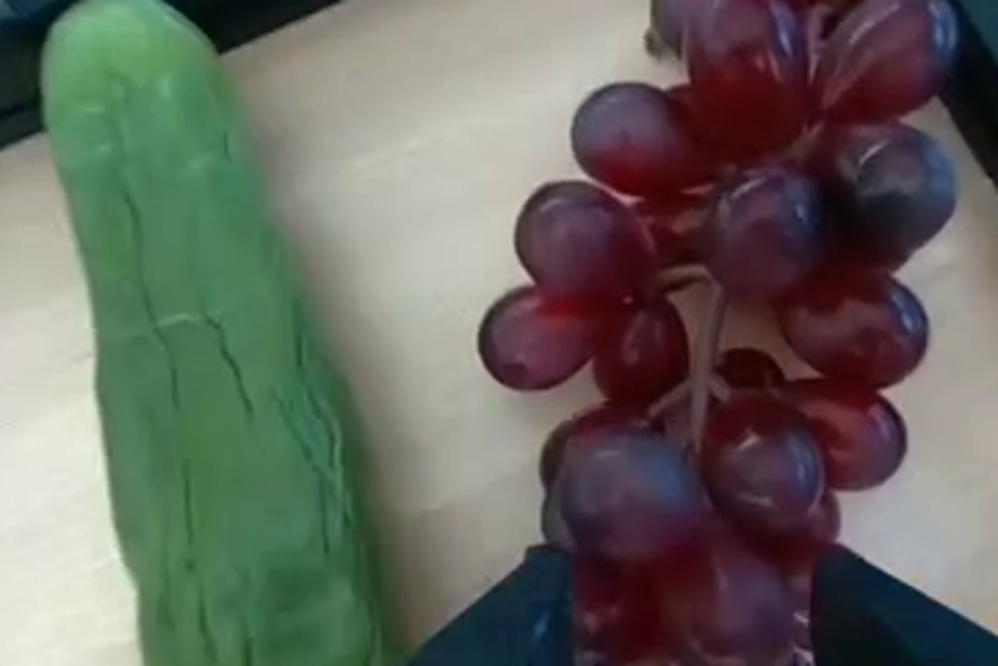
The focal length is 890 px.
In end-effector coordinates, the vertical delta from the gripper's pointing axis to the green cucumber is 1.4 cm up.
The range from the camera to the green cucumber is 13.5 cm.
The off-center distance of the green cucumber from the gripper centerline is 7.1 cm left.
